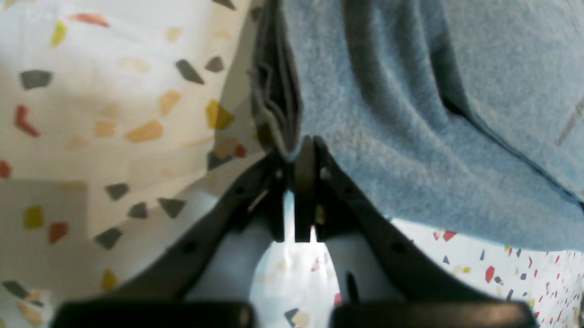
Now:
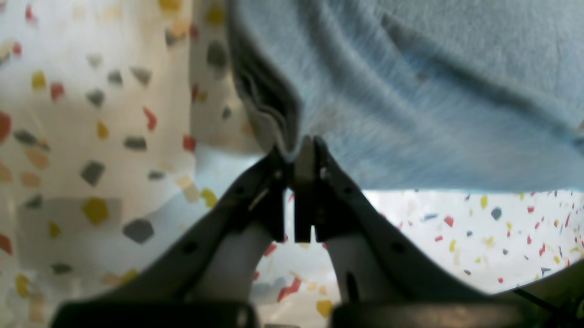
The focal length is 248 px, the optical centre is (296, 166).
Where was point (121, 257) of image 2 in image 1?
out of view
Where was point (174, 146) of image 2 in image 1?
hidden
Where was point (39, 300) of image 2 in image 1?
out of view
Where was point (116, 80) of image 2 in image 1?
[142, 215]
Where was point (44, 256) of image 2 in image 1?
out of view
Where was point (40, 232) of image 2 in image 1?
out of view
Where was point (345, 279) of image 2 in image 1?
on the gripper
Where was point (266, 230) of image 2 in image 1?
on the gripper
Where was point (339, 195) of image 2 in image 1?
on the gripper
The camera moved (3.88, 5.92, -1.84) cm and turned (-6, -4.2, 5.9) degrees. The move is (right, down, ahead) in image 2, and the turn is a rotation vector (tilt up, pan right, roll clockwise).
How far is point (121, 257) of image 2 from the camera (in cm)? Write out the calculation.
In image 1: out of view, so can't triangulate
Depth by eye ≈ 13.4 cm
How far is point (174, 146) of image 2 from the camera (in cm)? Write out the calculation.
In image 1: hidden, so can't triangulate
Depth by eye ≈ 13.8 cm
